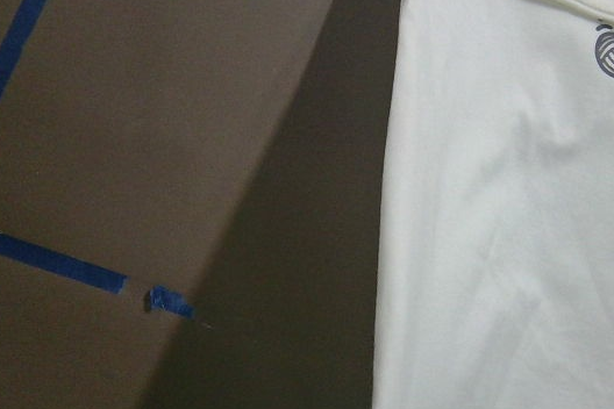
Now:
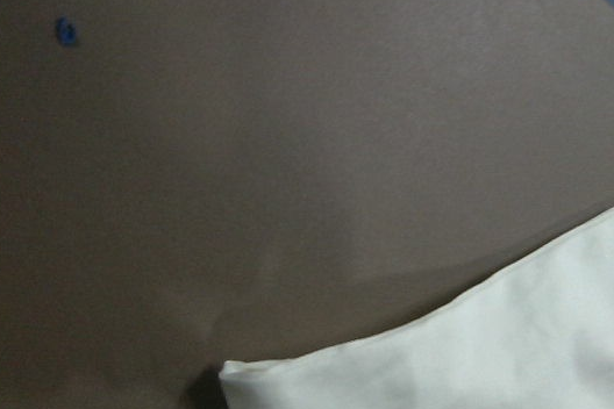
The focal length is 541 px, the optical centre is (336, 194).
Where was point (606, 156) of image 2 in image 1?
out of view
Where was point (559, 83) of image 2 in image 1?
out of view
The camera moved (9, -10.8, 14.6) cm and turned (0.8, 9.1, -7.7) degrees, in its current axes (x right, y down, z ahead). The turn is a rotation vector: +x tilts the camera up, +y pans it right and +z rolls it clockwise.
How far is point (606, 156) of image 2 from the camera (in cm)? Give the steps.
In image 1: out of view, so can't triangulate
Estimated depth: about 24.2 cm
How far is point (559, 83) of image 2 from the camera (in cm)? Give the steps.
In image 1: out of view, so can't triangulate
Estimated depth: about 23.4 cm
